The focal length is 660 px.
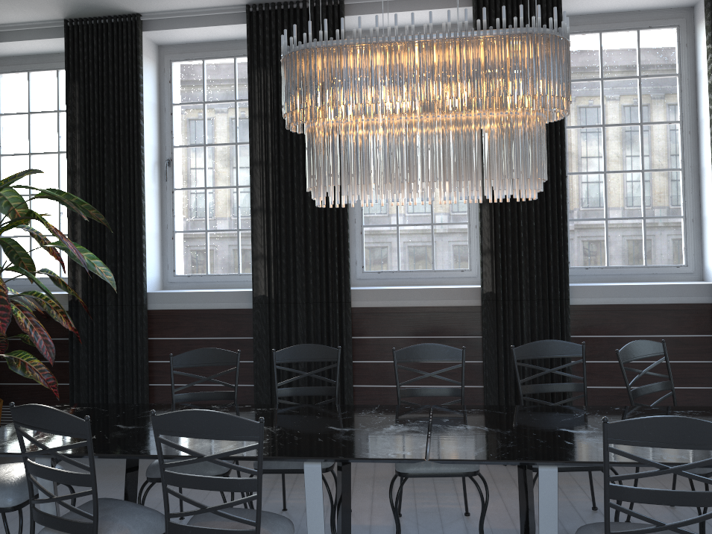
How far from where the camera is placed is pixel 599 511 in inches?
147

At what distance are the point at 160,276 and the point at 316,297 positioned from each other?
1.42 m

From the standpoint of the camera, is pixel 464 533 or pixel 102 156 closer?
pixel 464 533

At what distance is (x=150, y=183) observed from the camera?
517 centimetres

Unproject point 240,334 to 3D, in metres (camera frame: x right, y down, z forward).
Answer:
(-0.85, 0.50, 4.92)

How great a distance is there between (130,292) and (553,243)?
3094 mm

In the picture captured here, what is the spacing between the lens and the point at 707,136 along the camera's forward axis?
4527 mm

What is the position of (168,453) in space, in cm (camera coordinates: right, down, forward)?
(-74, 73, 264)

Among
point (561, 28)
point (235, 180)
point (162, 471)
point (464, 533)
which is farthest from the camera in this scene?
point (235, 180)

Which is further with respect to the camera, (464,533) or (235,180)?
(235,180)

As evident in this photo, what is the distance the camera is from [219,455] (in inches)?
89.1

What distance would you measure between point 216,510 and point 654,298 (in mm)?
3356

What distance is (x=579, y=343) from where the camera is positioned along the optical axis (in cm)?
455

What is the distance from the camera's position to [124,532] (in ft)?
8.37

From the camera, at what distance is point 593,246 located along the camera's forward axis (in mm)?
4860

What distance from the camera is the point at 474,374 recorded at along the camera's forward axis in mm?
4664

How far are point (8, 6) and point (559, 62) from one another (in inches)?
159

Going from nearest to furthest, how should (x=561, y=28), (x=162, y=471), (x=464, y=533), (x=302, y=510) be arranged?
1. (x=162, y=471)
2. (x=561, y=28)
3. (x=464, y=533)
4. (x=302, y=510)

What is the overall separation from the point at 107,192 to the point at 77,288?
2.50 feet

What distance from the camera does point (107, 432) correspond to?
298 centimetres

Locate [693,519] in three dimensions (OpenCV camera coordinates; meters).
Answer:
(1.04, 0.78, 2.06)

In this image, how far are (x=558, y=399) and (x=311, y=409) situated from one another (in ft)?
6.59
